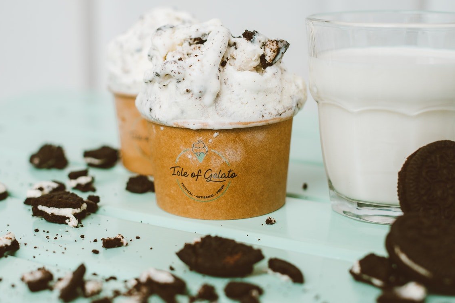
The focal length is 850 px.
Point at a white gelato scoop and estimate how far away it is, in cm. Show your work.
Position in the image: (218, 78)
Edge pixels: (145, 73), (304, 86)
Apparent size = sqrt((304 - 145)**2 + (86 - 73)**2) = 160 px
Actual size ~ 8.0 cm
Distance from the camera = focal length * actual size / apparent size = 850 * 8.0 / 160 = 42.5 cm
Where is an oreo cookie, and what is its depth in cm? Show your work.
Position in the image: (219, 256)
Edge pixels: (176, 253), (261, 260)
Apparent size = sqrt((261 - 176)**2 + (260 - 253)**2) = 85 px
Actual size ~ 3.8 cm
Distance from the camera = focal length * actual size / apparent size = 850 * 3.8 / 85 = 38.0 cm
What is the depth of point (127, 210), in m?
0.45
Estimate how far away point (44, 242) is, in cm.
41.1
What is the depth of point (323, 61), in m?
0.43
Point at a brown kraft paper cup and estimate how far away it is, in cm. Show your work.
Position in the image: (221, 169)
Edge pixels: (154, 172), (287, 167)
Apparent size = sqrt((287 - 154)**2 + (172 - 167)**2) = 133 px
Actual size ~ 6.8 cm
Distance from the camera = focal length * actual size / apparent size = 850 * 6.8 / 133 = 43.5 cm
